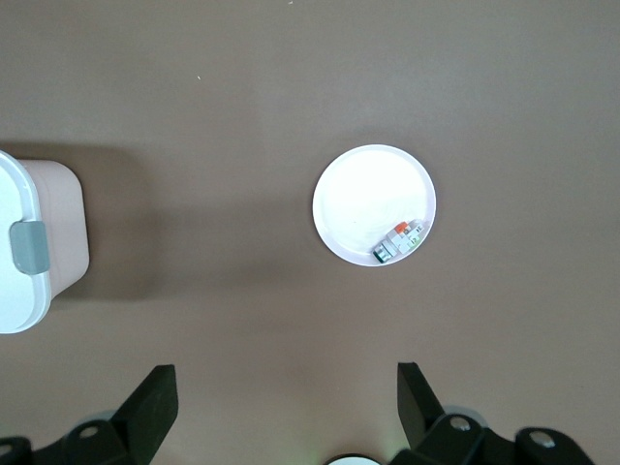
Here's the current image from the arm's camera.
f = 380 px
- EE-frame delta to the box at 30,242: left by 0.324 meters, up by 0.017 meters, forward by 0.288 meters
